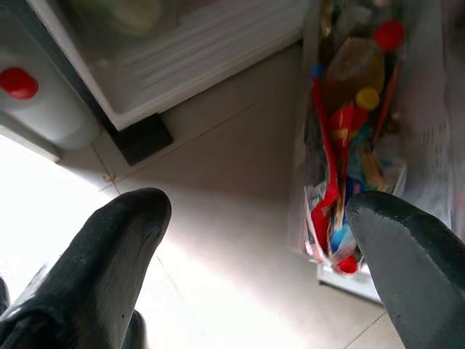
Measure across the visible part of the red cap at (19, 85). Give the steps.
True span ≈ 4.3 cm
Edges: (19, 67), (19, 99)
Apparent span = 99 − 67 = 32 px
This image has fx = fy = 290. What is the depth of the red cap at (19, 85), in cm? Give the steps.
Distance = focal length × true span / apparent span = 290 × 4.3 / 32 = 39.0 cm
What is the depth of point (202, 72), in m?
0.610
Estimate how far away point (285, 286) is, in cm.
64.1
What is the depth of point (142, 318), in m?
0.588
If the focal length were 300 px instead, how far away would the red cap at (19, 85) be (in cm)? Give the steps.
Distance = focal length × true span / apparent span = 300 × 4.3 / 32 = 40.3 cm
